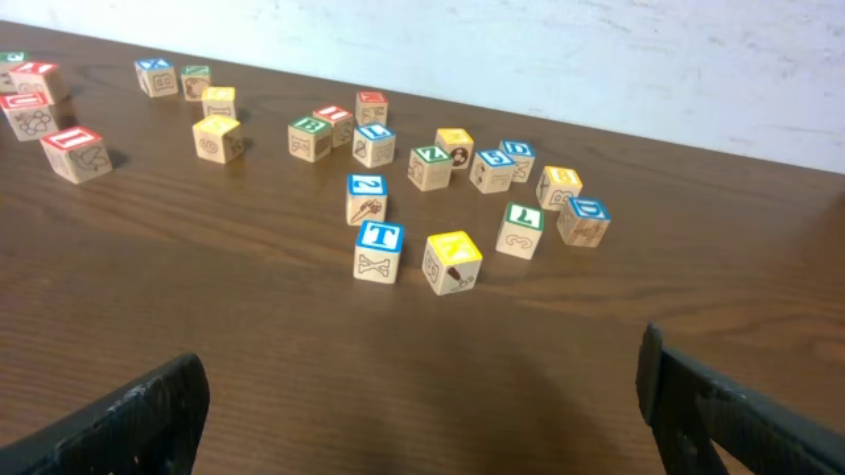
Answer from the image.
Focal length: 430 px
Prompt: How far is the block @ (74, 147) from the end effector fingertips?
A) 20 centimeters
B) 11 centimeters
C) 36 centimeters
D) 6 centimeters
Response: C

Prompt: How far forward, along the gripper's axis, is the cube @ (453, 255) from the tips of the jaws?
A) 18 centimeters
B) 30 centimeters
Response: A

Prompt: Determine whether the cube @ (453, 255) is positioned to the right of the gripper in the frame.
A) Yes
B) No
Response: A

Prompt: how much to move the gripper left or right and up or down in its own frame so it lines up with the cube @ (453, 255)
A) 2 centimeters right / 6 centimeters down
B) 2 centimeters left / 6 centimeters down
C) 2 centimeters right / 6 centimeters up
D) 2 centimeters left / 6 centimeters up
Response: A

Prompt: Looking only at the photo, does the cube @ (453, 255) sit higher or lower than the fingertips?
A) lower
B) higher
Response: B

